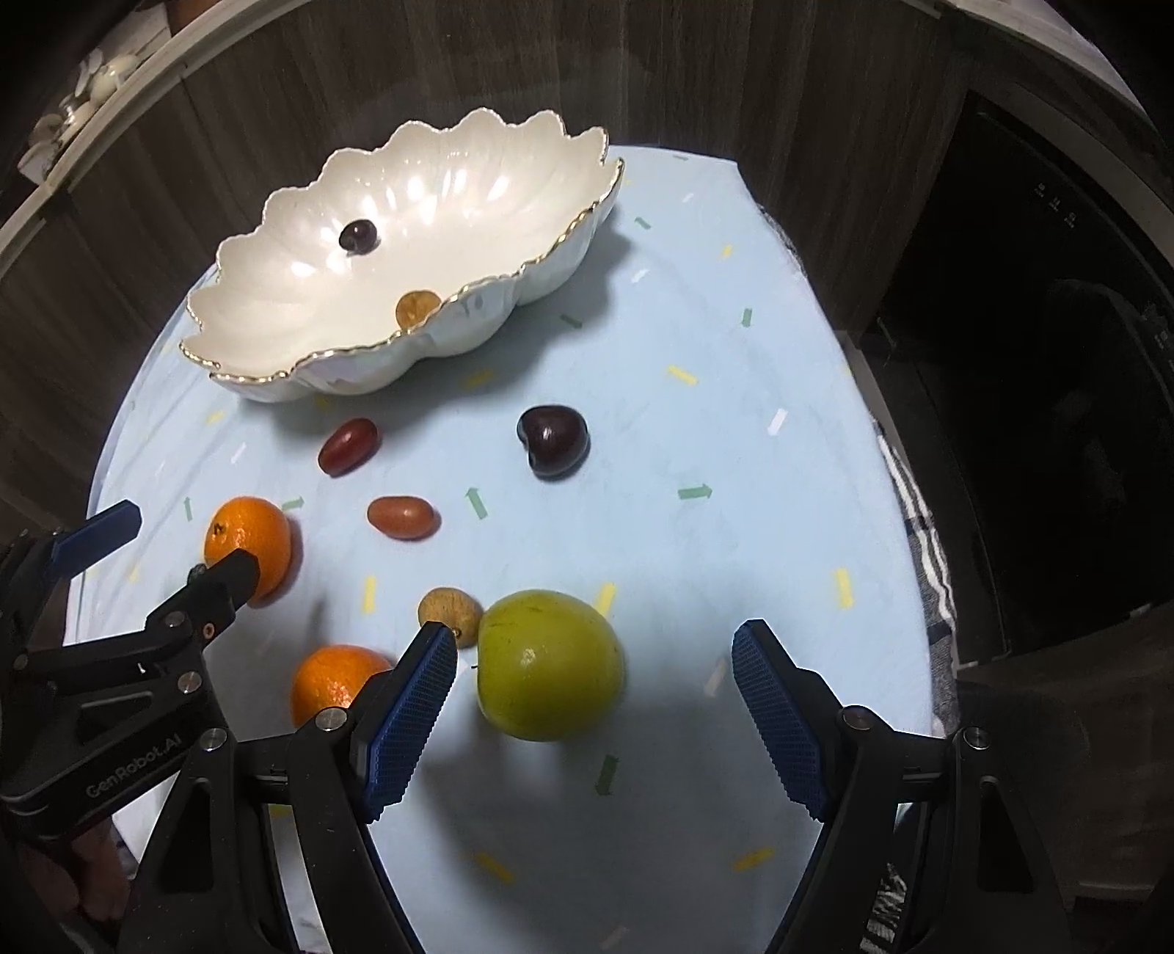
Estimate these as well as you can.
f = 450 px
the dark cherry at 552,432_width:
1 inch
camera range to the dark cherry at 552,432:
7 inches
sensor-to-orange fruit at 332,674 distance:
5 inches
